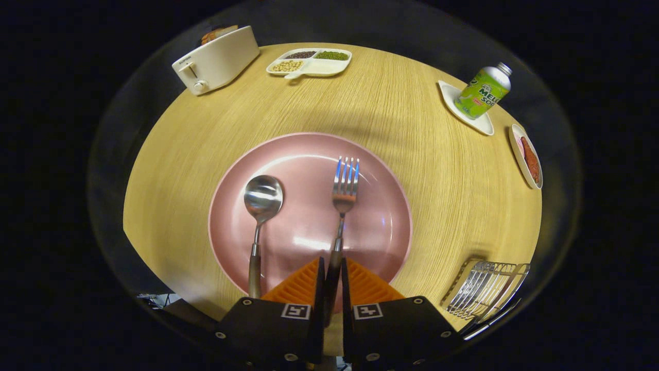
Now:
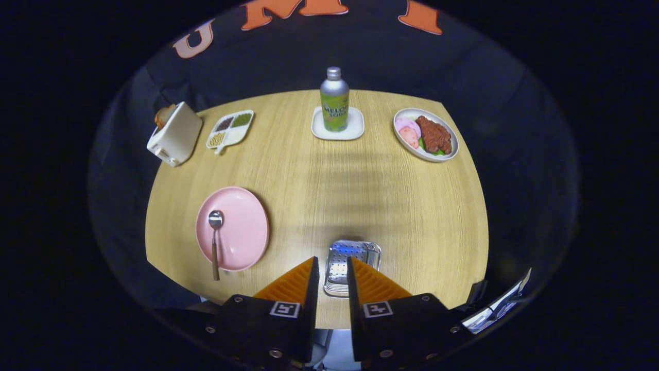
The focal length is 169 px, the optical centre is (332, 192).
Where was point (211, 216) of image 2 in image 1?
[252, 187]
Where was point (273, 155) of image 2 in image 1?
[396, 110]
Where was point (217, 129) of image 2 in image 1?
[288, 57]
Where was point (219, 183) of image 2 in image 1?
[281, 126]
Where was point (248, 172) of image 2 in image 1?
[351, 121]
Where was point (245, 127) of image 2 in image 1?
[340, 62]
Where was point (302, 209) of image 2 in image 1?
[444, 210]
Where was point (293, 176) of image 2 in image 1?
[431, 153]
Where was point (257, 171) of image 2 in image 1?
[370, 125]
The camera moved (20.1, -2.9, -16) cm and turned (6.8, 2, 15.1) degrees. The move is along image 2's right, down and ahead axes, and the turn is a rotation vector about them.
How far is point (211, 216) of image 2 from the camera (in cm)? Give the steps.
In image 1: (252, 187)
Lens distortion: too large to triangulate
Estimated depth ≈ 32.2 cm
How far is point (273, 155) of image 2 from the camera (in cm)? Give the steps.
In image 1: (396, 110)
Lens distortion: too large to triangulate
Estimated depth ≈ 39.6 cm
